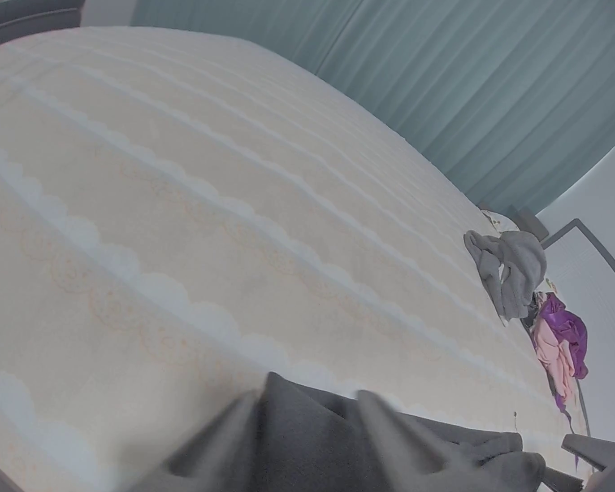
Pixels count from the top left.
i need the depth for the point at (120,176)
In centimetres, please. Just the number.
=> 12.2
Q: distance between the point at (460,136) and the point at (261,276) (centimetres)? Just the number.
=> 157.5
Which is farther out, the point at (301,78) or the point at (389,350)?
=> point at (301,78)
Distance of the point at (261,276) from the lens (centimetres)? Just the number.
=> 13.0
